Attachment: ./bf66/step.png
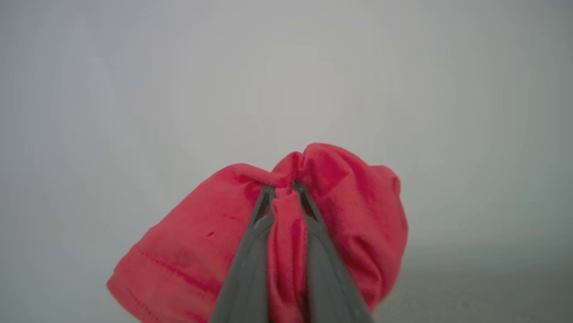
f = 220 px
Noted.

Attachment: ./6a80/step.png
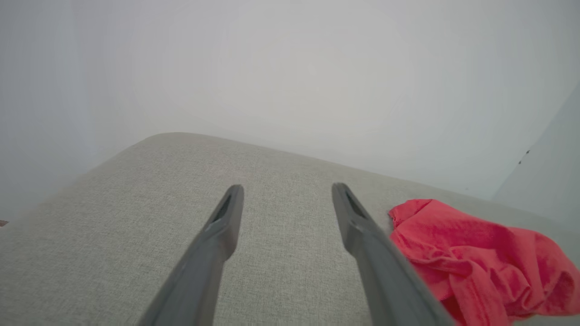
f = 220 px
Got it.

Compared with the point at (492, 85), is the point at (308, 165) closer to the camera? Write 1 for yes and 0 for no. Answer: 1
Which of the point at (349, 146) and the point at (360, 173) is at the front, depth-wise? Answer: The point at (360, 173).
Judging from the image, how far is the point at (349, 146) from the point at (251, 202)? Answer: 16.7in.
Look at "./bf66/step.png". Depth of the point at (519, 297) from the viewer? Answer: 13.1in.
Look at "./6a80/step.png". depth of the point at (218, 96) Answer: 23.3in.
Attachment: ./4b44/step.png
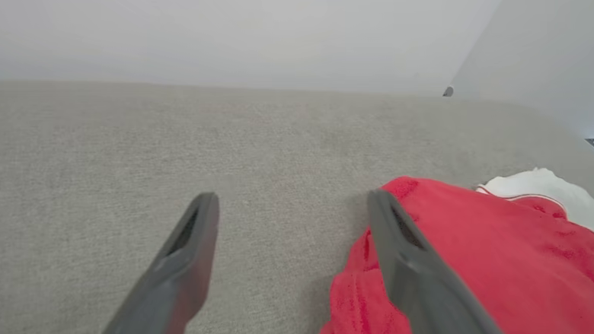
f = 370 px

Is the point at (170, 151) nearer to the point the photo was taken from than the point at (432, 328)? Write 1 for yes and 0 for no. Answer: 0
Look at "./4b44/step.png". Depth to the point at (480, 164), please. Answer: 16.6in.
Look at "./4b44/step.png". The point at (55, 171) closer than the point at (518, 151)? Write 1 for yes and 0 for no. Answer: 1
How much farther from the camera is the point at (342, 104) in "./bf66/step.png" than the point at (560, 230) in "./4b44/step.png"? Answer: 4.0in.
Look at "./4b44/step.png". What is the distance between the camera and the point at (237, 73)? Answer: 22.4in.
